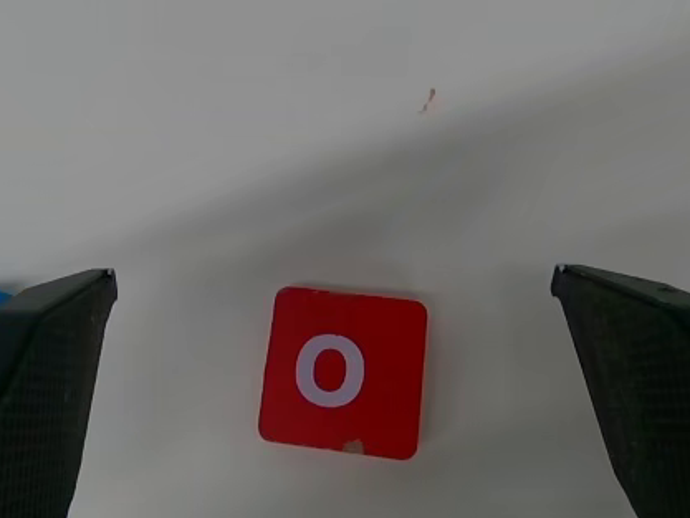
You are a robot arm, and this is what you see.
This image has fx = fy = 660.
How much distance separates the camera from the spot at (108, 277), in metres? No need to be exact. 0.10
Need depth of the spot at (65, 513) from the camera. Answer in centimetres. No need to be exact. 8
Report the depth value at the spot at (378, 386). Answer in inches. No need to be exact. 5
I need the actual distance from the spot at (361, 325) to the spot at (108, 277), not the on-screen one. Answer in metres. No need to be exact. 0.05
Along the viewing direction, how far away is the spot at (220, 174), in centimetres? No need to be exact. 14
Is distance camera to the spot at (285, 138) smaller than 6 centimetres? No.
